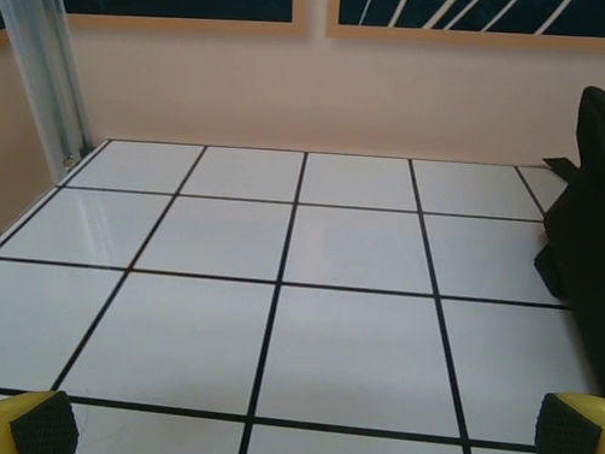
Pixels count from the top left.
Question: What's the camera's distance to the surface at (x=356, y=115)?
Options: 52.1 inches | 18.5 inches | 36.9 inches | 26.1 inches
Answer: 18.5 inches

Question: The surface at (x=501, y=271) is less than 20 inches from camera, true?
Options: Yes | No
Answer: Yes

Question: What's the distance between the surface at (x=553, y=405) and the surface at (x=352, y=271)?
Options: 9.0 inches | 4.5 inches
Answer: 9.0 inches

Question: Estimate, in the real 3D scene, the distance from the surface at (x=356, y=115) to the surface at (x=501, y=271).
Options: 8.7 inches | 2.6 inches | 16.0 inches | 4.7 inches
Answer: 8.7 inches

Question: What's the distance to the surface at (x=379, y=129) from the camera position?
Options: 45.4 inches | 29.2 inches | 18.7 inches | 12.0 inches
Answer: 18.7 inches

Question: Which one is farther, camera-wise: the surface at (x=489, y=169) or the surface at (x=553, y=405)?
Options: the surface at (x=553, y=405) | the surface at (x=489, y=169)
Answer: the surface at (x=489, y=169)

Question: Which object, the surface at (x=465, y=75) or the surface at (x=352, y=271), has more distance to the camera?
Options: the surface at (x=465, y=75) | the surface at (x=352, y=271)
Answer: the surface at (x=465, y=75)

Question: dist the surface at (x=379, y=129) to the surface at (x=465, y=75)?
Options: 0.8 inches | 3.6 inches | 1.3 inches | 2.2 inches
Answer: 3.6 inches

